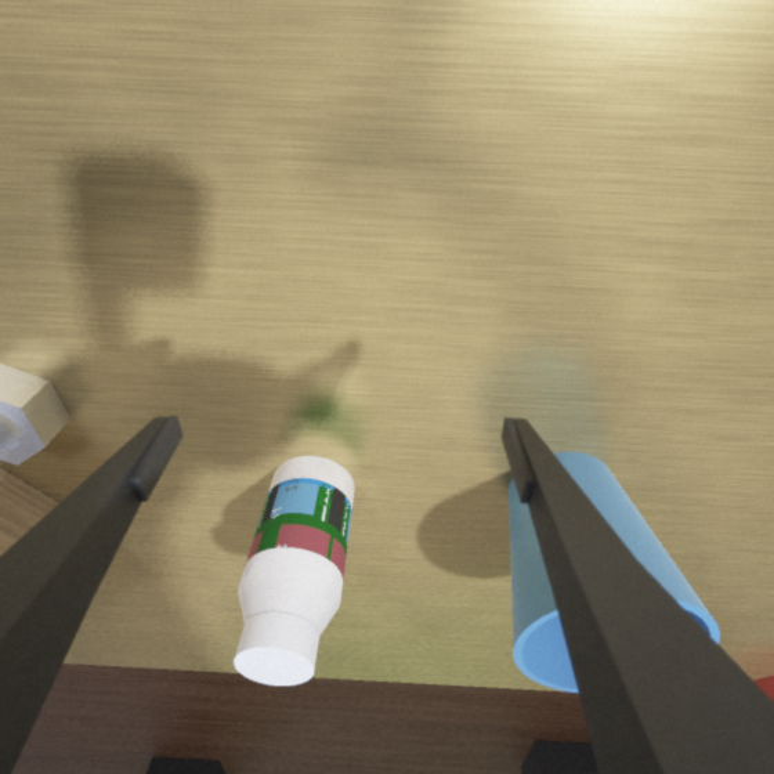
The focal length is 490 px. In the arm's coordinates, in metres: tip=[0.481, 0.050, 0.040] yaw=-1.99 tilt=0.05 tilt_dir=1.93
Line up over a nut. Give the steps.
Nut: pixel (29, 413)
Going straight down, the gripper lands at: (371, 260)
Gap right in the picture: about -0.148 m
Gap up in the picture: about -0.065 m
Picture right, in the arm's axes = (cos(yaw), sin(yaw)) = (cos(-1.99), sin(-1.99)) = (-0.407, -0.913)
Picture up, in the arm's axes = (-sin(yaw), cos(yaw)) = (0.913, -0.407)
Move = gap right * picture right + gap up * picture up = -0.148 * (-0.407, -0.913) + (-0.065) * (0.913, -0.407) = (0.001, 0.162) m
Goal = tip + move = (0.481, 0.050) + (0.001, 0.162) = (0.482, 0.212) m
Length of the move = sqrt(0.001^2 + 0.162^2) = 0.162 m
Already lined up (within 0.02 m)? 0.162 >= 0.02, so no
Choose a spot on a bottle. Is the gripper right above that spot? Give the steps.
Bottle: pixel (295, 570)
Going straight down, the gripper lands at: (371, 260)
Gap right in the picture: about -0.027 m
Gap up in the picture: about -0.103 m
Picture right, in the arm's axes = (cos(yaw), sin(yaw)) = (cos(-1.99), sin(-1.99)) = (-0.407, -0.913)
Picture up, in the arm's axes = (-sin(yaw), cos(yaw)) = (0.913, -0.407)
Move = gap right * picture right + gap up * picture up = -0.027 * (-0.407, -0.913) + (-0.103) * (0.913, -0.407) = (-0.083, 0.067) m
Goal = tip + move = (0.481, 0.050) + (-0.083, 0.067) = (0.398, 0.117) m
Length of the move = sqrt((-0.083)^2 + 0.067^2) = 0.107 m
Lined up (within 0.02 m)? 0.107 >= 0.02, so no
